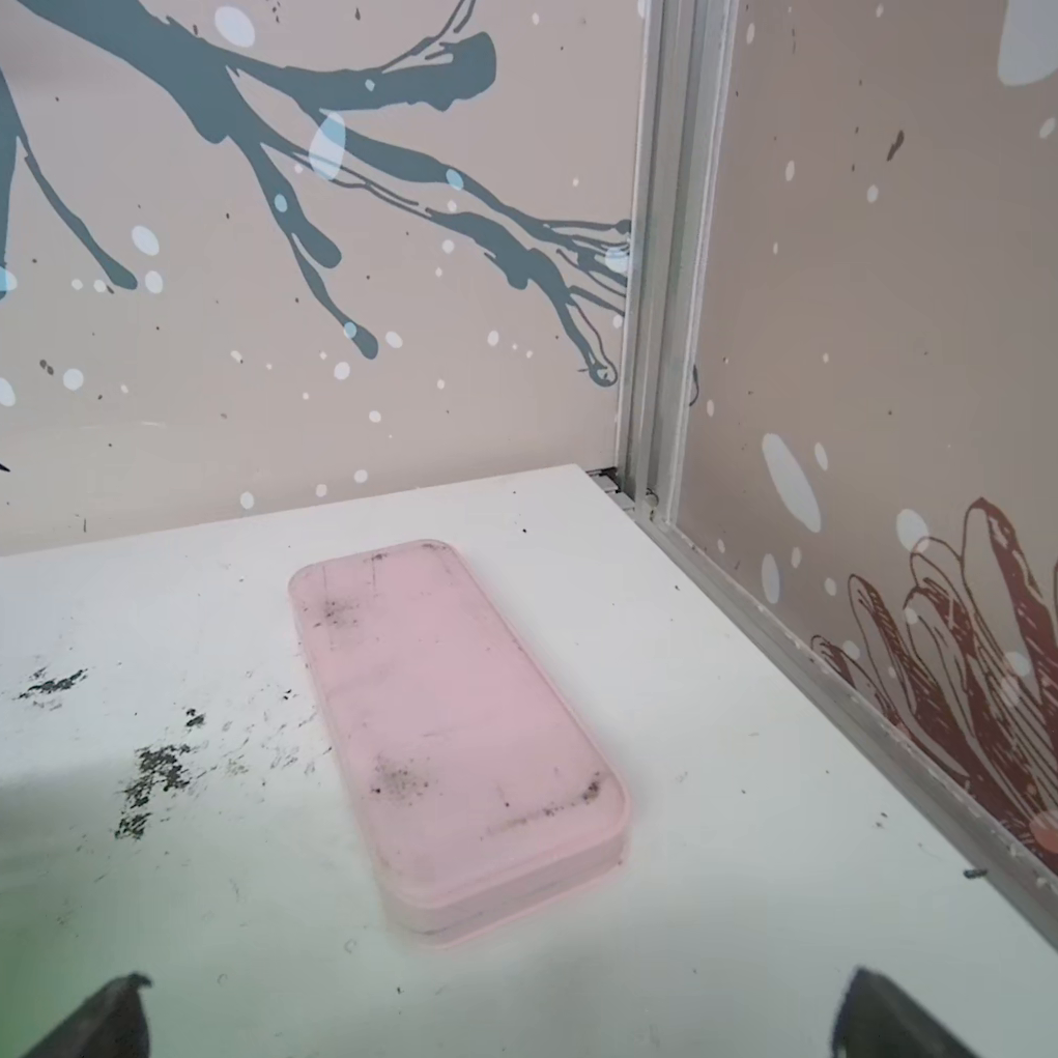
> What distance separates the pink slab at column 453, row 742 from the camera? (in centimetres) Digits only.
26
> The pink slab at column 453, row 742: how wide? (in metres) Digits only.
0.09
